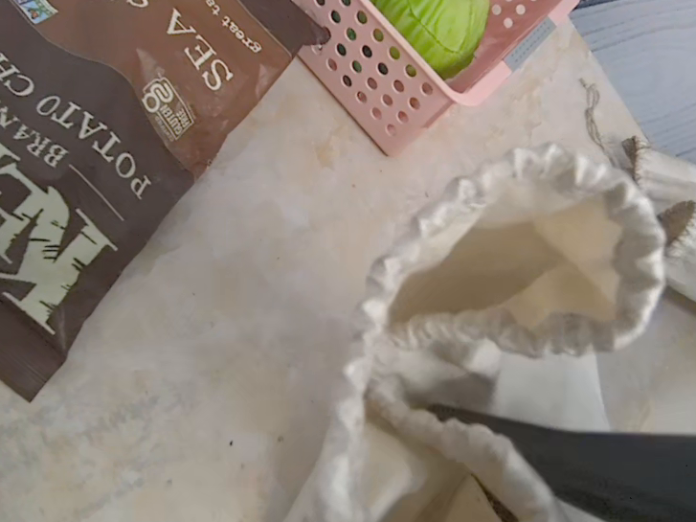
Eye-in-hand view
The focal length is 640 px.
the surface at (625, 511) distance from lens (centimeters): 14.2
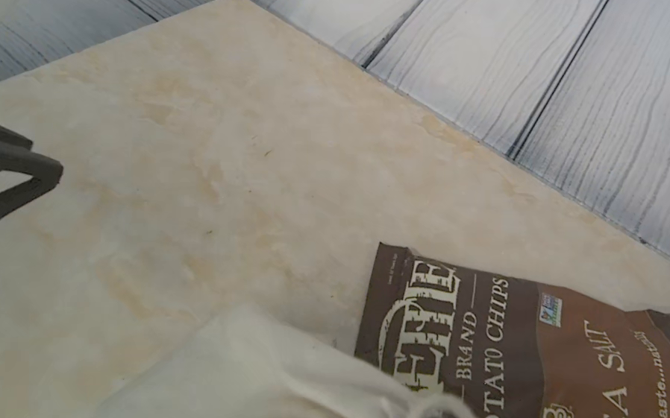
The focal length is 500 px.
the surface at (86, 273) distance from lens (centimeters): 44.0
